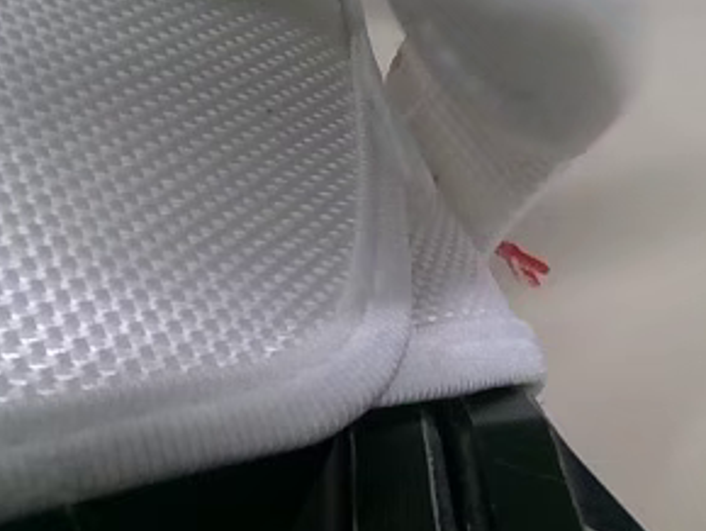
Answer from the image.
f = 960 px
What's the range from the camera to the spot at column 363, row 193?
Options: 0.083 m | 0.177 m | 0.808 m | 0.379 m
0.083 m
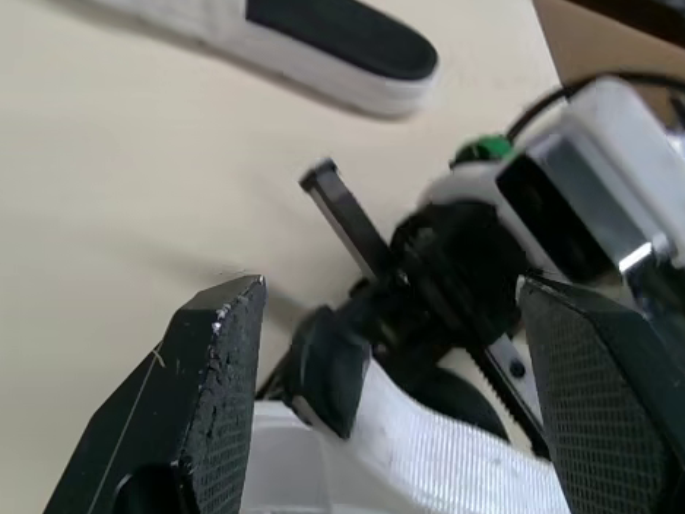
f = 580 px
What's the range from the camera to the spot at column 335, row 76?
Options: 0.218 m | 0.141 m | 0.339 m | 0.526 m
0.339 m
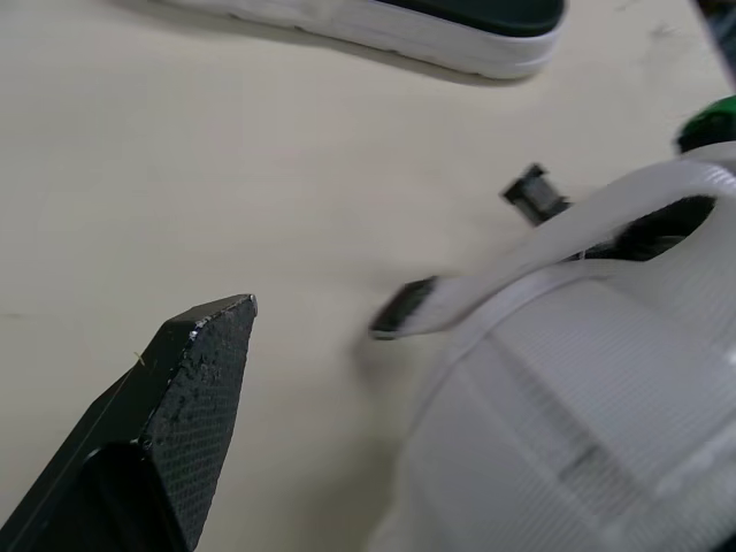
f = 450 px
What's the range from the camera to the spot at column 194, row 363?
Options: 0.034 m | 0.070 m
0.070 m
